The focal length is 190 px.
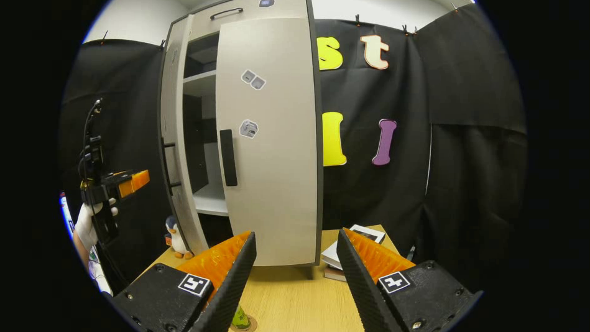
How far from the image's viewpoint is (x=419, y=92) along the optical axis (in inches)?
33.45

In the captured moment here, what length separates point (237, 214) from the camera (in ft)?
1.536

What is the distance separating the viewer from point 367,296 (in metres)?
0.067

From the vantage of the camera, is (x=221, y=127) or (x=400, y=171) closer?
(x=221, y=127)

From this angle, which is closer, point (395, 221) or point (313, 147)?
point (313, 147)

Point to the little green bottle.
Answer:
(240, 319)

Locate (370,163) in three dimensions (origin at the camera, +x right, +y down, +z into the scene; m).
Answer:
(0.415, -0.019, 0.972)

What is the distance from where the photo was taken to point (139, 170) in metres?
0.683

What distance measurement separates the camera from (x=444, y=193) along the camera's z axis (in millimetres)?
800

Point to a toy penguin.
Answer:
(176, 235)

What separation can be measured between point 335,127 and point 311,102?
54.9 cm

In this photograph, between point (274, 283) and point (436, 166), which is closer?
point (274, 283)

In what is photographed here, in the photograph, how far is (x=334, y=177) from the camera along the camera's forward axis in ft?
3.262

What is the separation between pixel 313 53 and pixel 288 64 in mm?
74

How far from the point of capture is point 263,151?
16.78 inches

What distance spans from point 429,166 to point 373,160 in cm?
40.7

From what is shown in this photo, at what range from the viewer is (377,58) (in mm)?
822

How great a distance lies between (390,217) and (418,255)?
17.24 inches

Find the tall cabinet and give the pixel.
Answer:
(240, 5)

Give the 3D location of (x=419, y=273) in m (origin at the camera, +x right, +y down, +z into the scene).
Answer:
(0.066, 0.063, 0.063)

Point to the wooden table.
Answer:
[297, 309]
